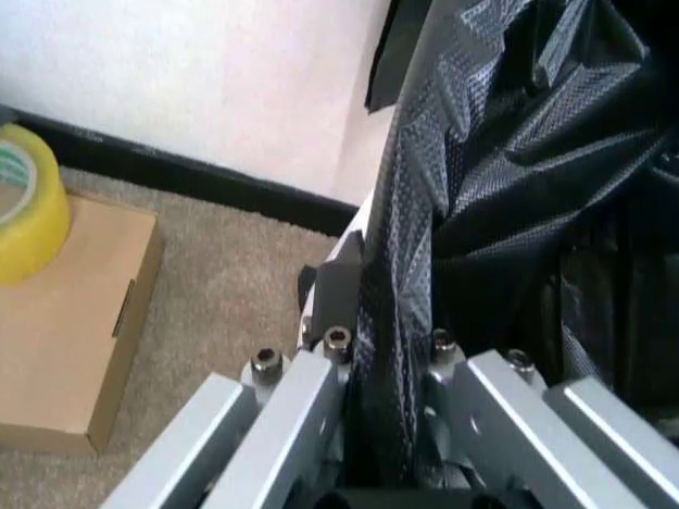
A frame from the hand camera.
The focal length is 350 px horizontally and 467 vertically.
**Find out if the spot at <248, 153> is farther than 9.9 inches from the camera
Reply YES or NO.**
YES.

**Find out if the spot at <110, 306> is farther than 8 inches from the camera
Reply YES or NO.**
YES.

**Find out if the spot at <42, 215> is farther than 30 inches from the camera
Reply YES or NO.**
NO.

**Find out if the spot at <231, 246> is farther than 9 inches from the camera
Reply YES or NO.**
YES.

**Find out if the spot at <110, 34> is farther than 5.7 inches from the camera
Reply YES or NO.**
YES.

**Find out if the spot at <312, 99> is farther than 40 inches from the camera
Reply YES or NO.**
NO.

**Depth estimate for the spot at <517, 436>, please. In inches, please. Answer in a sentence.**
The spot at <517, 436> has a depth from the camera of 2.6 inches.

